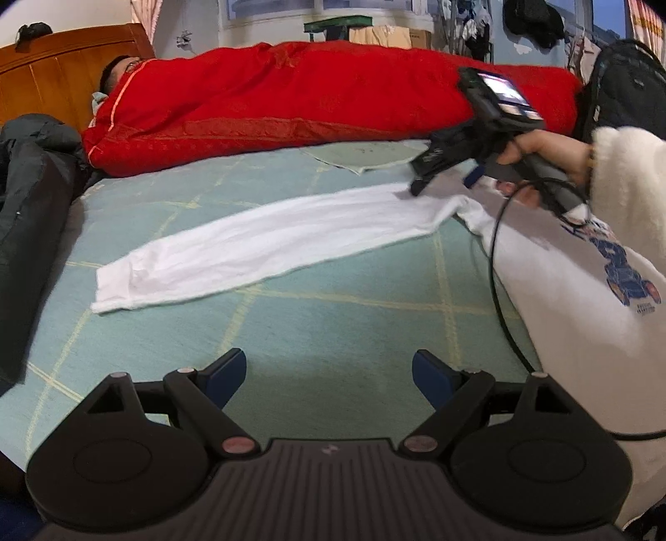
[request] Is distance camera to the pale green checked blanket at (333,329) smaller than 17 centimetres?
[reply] no
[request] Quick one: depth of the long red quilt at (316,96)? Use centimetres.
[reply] The depth is 56.3 centimetres.
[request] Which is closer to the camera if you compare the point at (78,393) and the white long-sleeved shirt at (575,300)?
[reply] Pretty sure it's the point at (78,393).
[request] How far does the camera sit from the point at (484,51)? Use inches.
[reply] I'd estimate 50.3 inches.
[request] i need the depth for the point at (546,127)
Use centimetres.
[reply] 60.0 centimetres from the camera.
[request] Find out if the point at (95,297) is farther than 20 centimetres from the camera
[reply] yes
